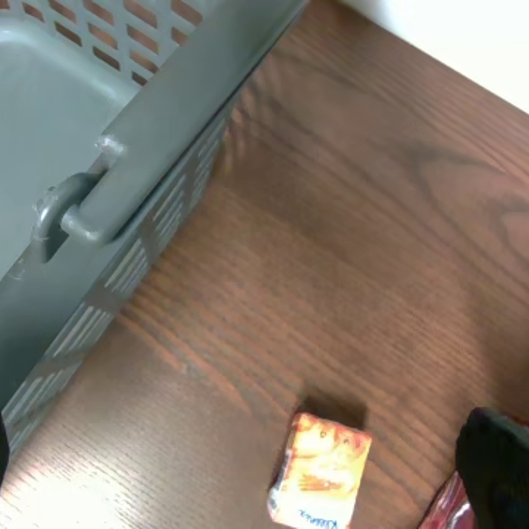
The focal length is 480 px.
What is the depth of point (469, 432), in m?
0.09
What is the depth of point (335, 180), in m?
0.40
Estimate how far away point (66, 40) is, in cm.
39.0
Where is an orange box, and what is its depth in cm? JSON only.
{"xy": [321, 469], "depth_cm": 32.5}
